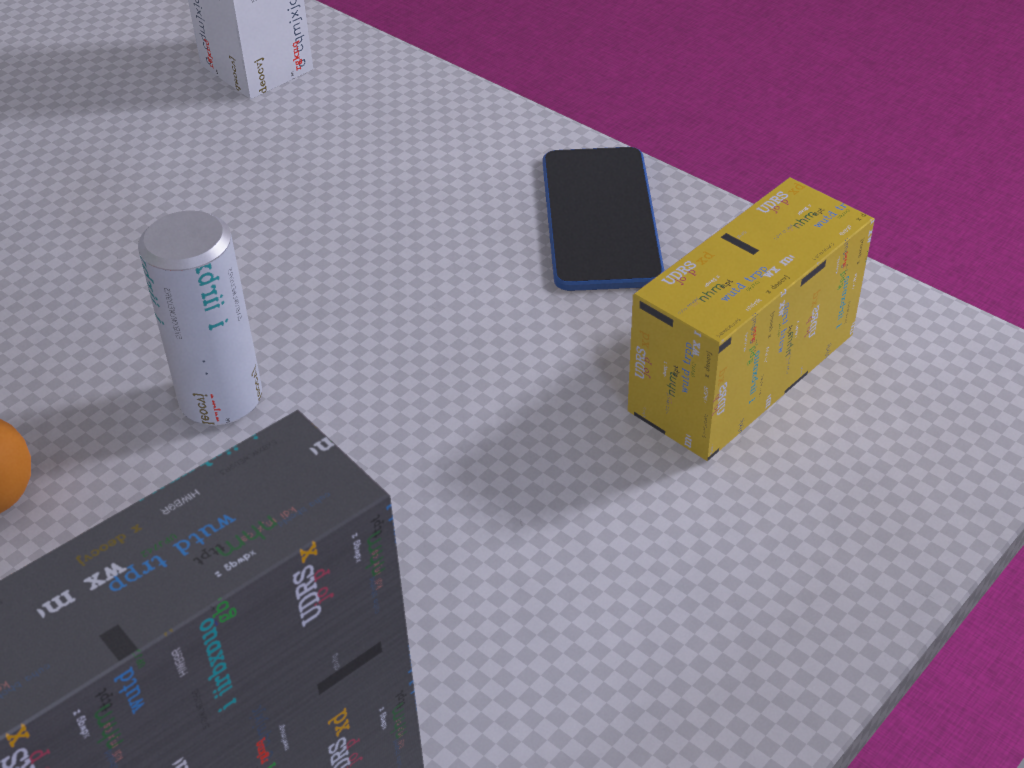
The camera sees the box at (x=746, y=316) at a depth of 82.6 cm.
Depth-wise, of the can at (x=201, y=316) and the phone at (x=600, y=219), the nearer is the can.
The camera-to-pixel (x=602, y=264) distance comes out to 100.2 cm.
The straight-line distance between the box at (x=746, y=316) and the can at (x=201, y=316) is 31.4 cm.
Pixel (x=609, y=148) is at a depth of 110.0 cm.
